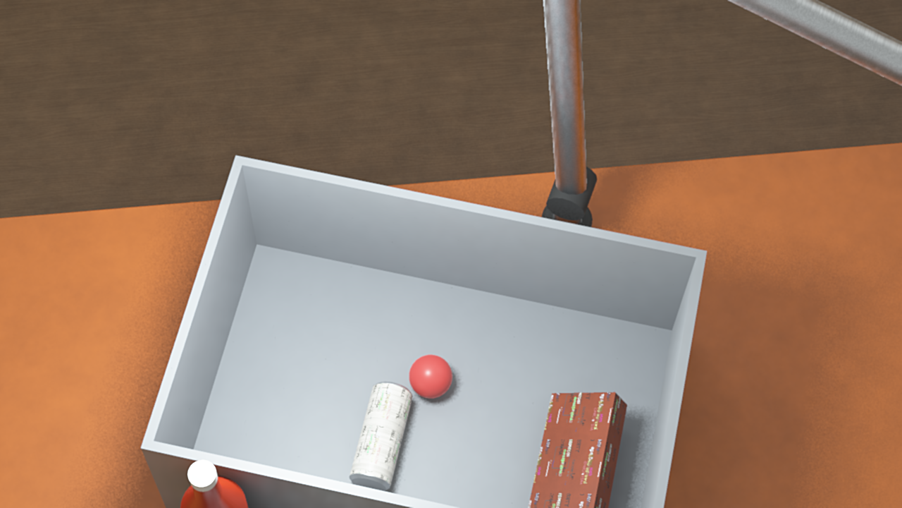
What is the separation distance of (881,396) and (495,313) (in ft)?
1.712

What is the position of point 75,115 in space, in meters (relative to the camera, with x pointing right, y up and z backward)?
(-0.700, 0.258, -3.103)

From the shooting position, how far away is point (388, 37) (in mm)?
3195

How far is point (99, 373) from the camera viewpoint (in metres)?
2.195

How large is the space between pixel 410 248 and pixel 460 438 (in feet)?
0.845

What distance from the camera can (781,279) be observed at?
2.277 meters

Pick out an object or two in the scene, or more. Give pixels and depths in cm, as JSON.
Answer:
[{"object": "ball", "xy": [430, 376], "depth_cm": 214.0}]

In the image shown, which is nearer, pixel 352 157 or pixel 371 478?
pixel 371 478

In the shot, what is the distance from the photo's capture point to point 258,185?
2.129m

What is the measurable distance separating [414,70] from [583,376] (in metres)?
1.114

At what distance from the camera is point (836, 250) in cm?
229.8

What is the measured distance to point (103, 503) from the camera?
2114 mm

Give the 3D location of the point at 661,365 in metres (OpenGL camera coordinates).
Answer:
(0.280, -0.148, -2.212)

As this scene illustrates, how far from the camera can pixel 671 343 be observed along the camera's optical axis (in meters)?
2.178

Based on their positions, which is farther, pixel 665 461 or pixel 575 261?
pixel 575 261

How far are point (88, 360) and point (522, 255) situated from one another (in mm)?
592

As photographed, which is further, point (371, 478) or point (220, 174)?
point (220, 174)

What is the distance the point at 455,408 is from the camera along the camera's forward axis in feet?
7.147
